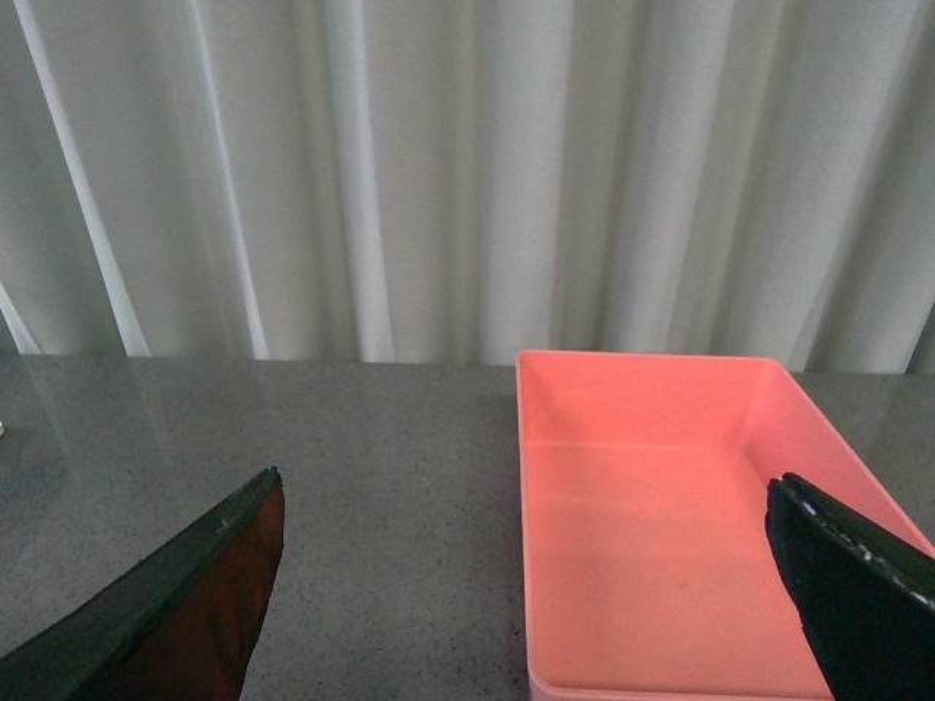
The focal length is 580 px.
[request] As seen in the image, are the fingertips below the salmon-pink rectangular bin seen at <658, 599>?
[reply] no
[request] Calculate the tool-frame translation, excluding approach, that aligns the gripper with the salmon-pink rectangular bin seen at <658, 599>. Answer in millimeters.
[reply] 134 mm right, 304 mm down
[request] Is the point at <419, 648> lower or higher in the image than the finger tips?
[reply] lower
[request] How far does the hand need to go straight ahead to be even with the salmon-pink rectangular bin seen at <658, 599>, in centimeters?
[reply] 20.8 cm
